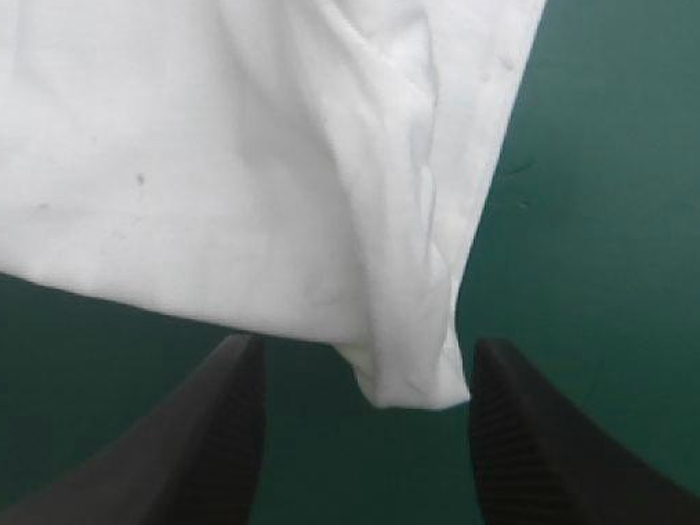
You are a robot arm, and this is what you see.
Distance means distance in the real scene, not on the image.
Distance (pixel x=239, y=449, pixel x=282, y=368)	9.8 cm
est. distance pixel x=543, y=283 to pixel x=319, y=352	6.6 cm
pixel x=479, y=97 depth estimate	16.9 cm
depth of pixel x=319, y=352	20.1 cm
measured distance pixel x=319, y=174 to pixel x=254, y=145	2.0 cm
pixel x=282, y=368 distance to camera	20.3 cm
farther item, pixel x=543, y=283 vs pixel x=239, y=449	pixel x=543, y=283
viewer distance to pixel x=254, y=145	18.1 cm
